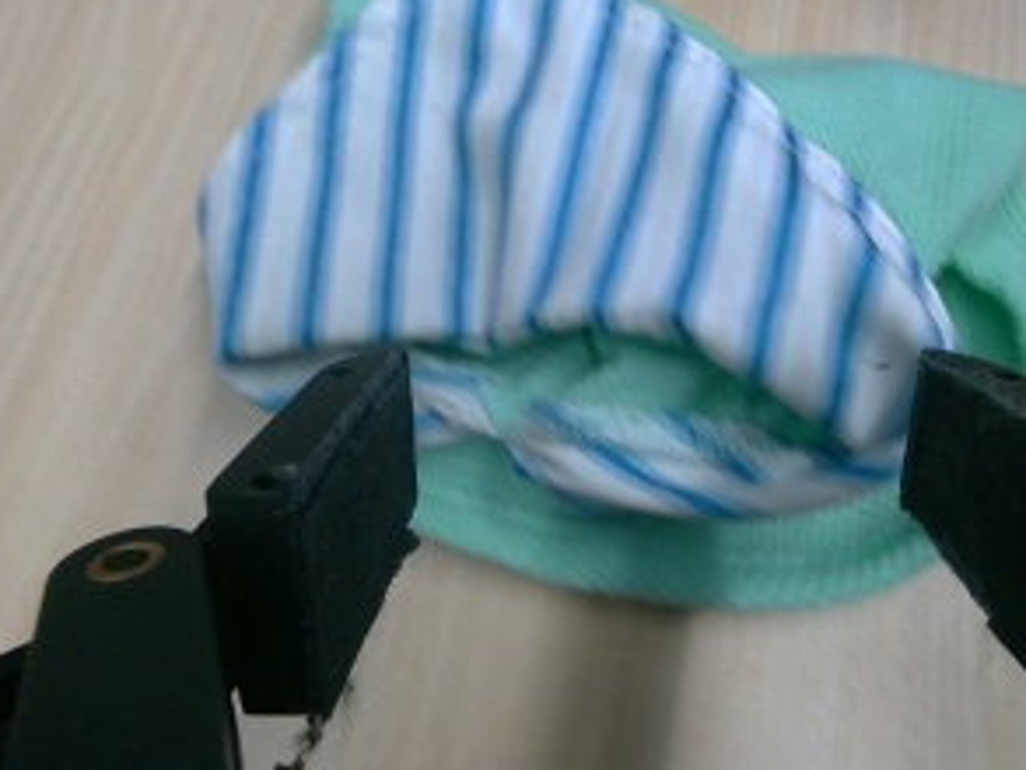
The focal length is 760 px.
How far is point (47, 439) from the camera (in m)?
0.161
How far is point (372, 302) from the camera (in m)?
0.142
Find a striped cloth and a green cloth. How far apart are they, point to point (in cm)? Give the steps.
Striped cloth: at (520, 197), depth ≈ 13.5 cm
Green cloth: at (926, 131), depth ≈ 16.0 cm
Gap in the image plane ≈ 8.5 cm
Depth gap = 16.0 − 13.5 = 2.5 cm
Straight-line distance = √(gap in the image plane² + depth gap²) = √(8.5² + 2.5²) = 8.9 cm
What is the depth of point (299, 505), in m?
0.066
